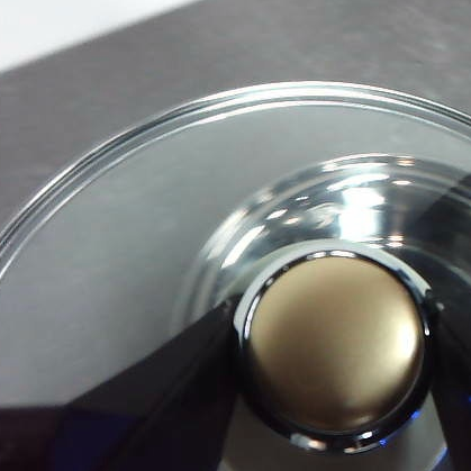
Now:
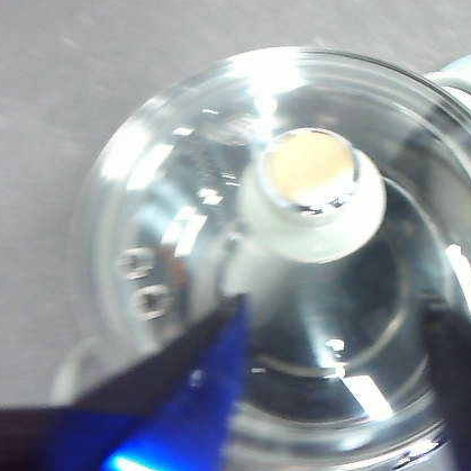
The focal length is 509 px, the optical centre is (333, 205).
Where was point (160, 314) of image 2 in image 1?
hidden
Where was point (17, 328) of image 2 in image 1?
hidden
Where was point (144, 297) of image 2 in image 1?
hidden
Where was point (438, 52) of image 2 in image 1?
out of view
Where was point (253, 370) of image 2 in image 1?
on the gripper
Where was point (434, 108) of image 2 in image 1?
out of view
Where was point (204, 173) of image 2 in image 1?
hidden
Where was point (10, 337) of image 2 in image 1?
hidden
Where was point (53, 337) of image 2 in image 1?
hidden
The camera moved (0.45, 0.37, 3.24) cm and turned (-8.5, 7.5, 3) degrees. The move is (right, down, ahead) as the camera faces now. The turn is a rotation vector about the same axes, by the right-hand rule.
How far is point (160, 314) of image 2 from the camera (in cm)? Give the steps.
Match in image 1: hidden, so can't triangulate
Depth ≈ 27.5 cm
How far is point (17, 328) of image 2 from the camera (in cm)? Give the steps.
Match in image 1: hidden, so can't triangulate
Depth ≈ 38.6 cm
